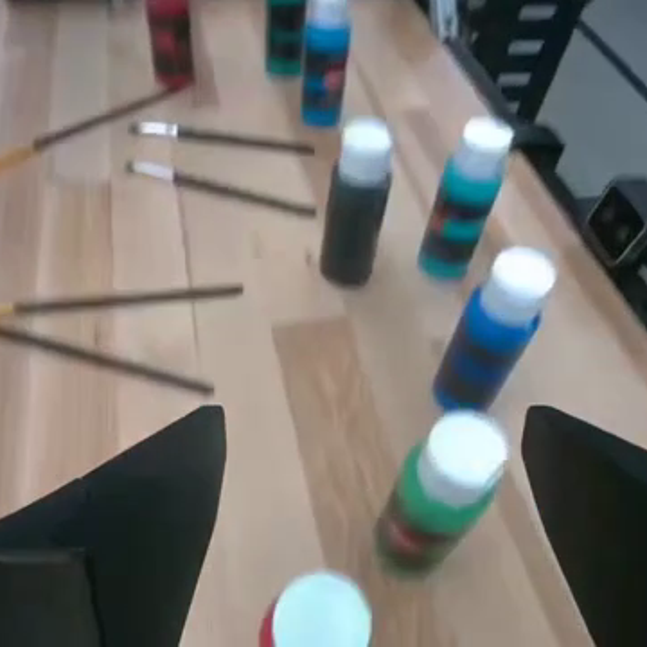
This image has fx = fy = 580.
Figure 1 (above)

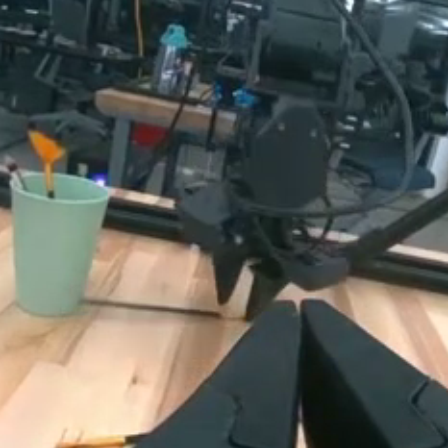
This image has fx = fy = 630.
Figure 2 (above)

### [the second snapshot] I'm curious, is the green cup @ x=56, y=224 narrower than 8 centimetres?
yes

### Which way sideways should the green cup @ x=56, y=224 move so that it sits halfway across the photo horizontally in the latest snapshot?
right

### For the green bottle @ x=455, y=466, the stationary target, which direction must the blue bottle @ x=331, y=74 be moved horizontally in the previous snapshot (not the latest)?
right

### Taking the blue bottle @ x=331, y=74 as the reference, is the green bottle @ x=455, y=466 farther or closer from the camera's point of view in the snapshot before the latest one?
closer

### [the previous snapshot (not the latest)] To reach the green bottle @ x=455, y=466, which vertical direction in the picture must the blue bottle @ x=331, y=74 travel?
down

